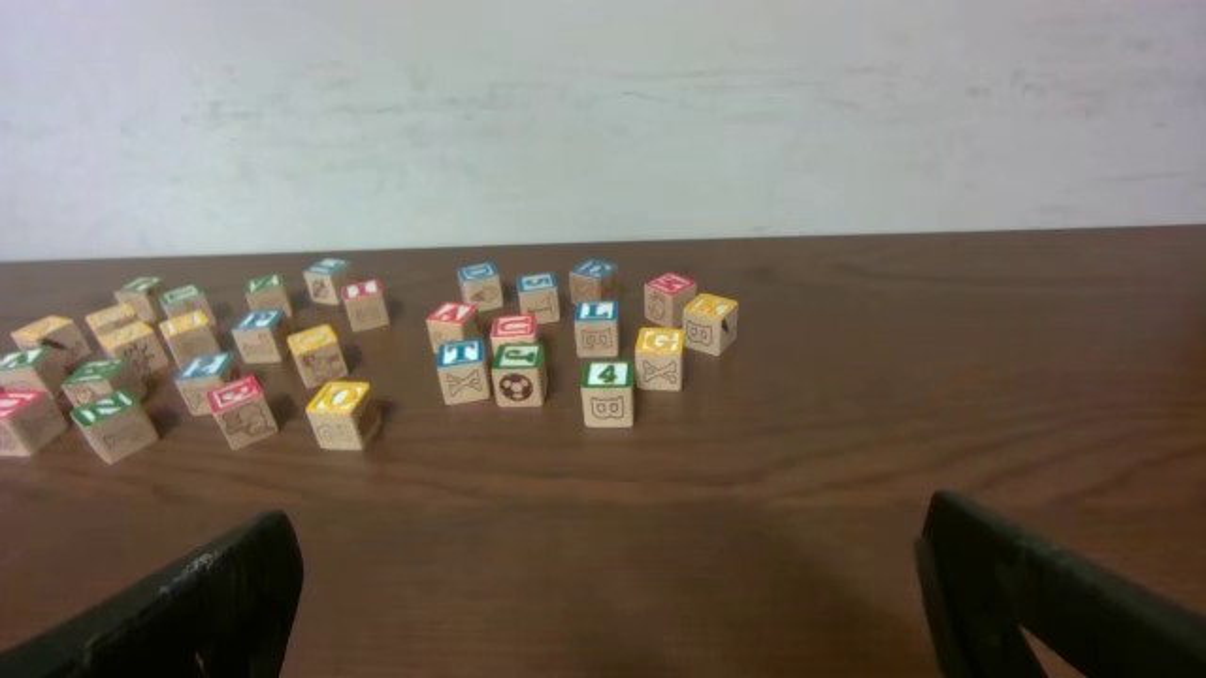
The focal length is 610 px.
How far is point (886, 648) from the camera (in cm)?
24.8
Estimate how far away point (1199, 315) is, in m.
0.448
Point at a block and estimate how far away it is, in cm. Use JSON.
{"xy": [609, 403], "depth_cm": 36.8}
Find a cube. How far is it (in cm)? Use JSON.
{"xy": [342, 413], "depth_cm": 35.5}
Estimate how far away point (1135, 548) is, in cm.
28.1
